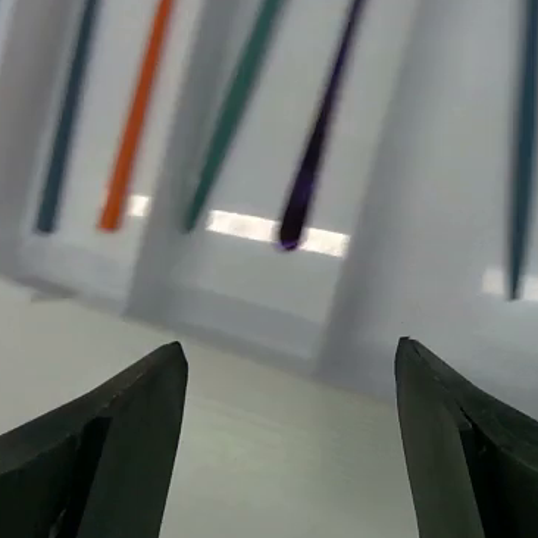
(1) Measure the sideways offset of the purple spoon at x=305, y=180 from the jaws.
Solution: 4 millimeters right.
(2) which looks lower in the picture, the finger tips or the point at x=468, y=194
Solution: The finger tips.
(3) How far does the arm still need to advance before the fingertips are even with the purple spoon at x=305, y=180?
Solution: About 104 millimeters.
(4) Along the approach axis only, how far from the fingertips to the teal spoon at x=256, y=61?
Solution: About 145 millimeters.
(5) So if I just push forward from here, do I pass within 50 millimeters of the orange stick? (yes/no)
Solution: No.
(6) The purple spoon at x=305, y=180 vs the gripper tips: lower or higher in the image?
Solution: Higher.
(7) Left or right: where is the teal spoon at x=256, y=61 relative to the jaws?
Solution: Left.
